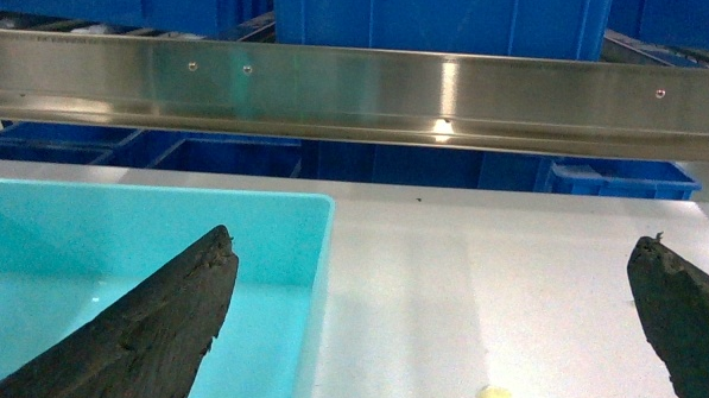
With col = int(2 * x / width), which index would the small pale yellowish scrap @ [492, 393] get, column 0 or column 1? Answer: Column 1.
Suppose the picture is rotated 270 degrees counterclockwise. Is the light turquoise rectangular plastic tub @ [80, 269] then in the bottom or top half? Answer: Top.
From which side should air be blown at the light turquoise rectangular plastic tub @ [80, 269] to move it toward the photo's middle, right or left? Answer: Left.
